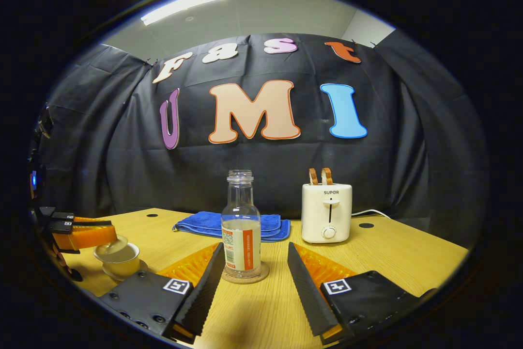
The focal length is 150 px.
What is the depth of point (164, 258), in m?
0.259
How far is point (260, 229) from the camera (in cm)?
23.2
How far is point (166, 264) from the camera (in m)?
0.234
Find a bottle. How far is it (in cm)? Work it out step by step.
Location: (240, 227)
Endpoints: (221, 225), (260, 222)
Size in pixels = √((260 - 221)² + (225 - 222)²) = 39 px
Real size ≈ 5.8 cm
Depth = focal length × real size / size in pixels = 150 × 5.8 / 39 = 22.3 cm
